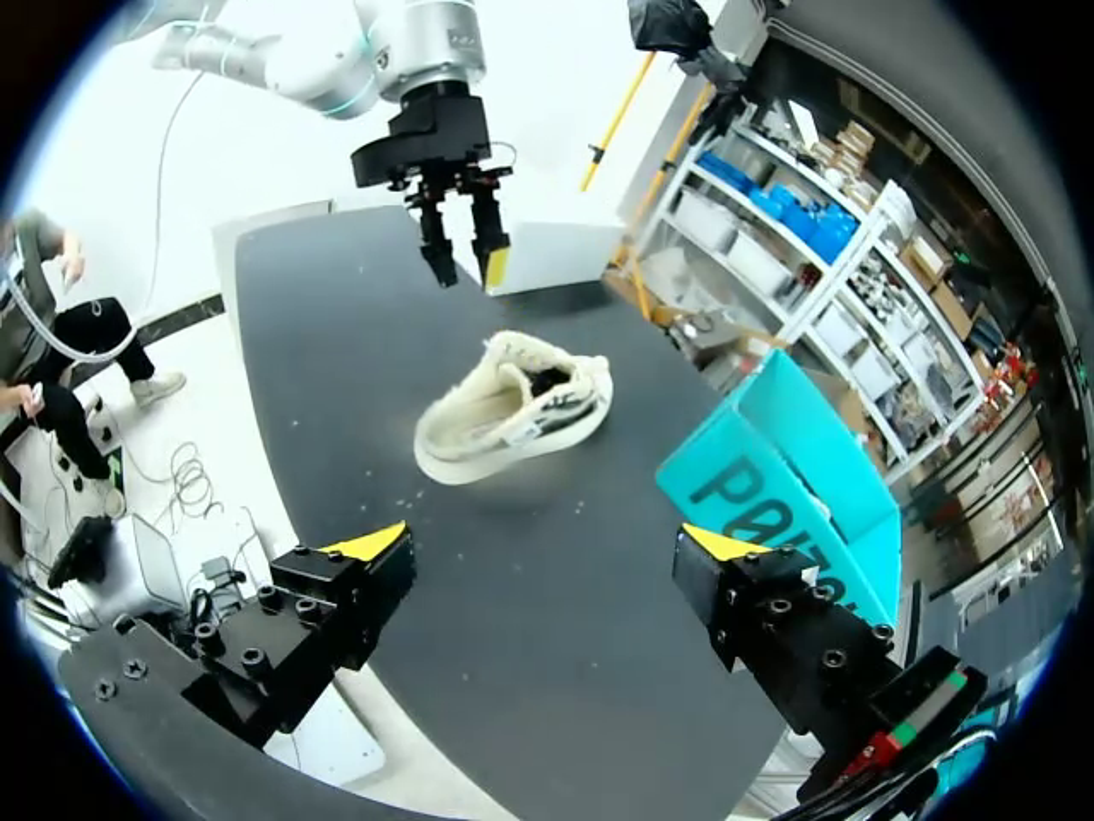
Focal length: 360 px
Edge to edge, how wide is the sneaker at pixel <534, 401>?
about 12.8 centimetres
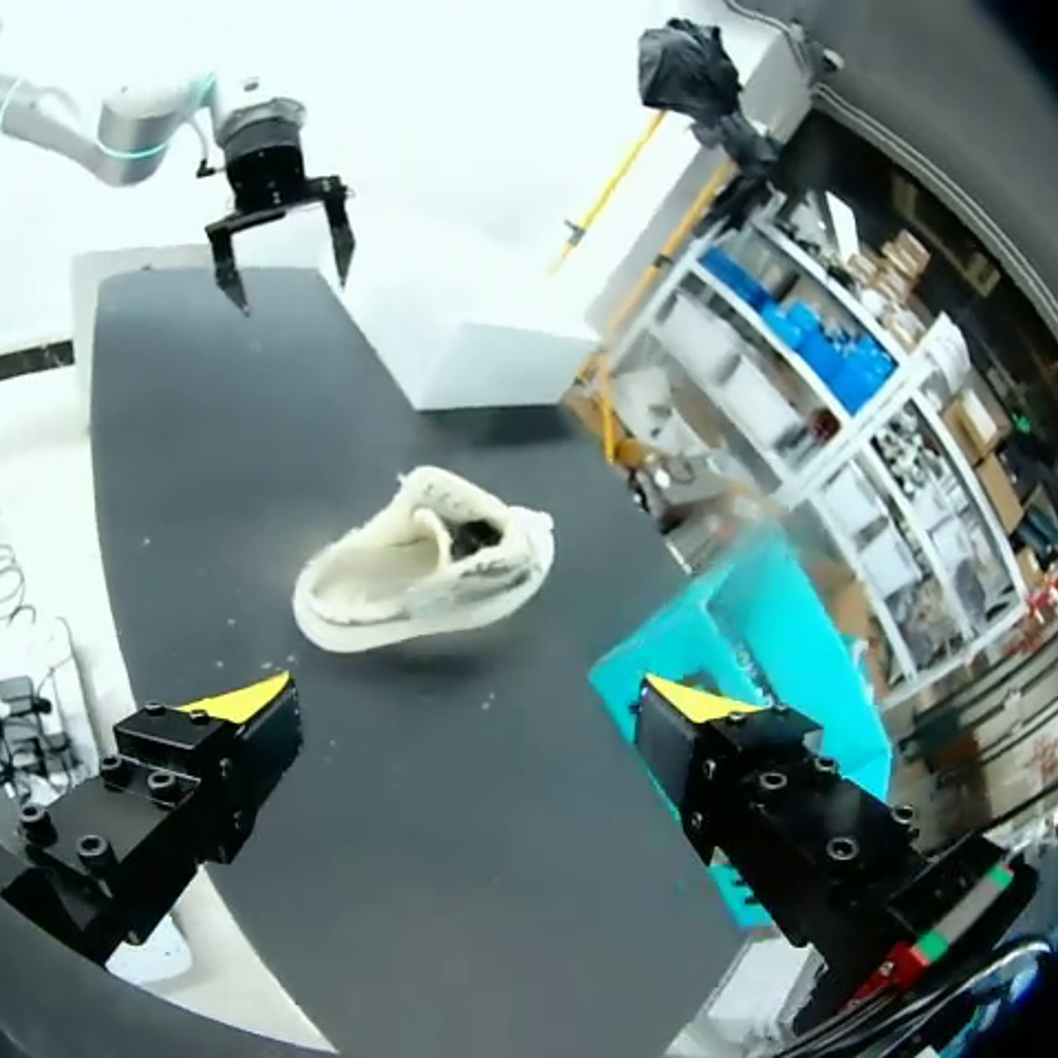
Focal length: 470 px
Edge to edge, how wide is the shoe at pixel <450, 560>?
about 13.2 centimetres
